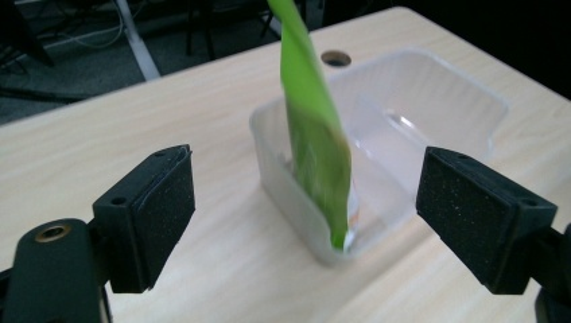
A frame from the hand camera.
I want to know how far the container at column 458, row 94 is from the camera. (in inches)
12.7 in
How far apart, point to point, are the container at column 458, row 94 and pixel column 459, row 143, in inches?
2.3 in
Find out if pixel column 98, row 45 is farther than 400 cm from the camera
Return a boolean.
False
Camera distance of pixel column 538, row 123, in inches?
16.2 in
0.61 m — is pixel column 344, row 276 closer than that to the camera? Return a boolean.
True
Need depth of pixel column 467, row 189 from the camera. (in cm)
7.9 cm
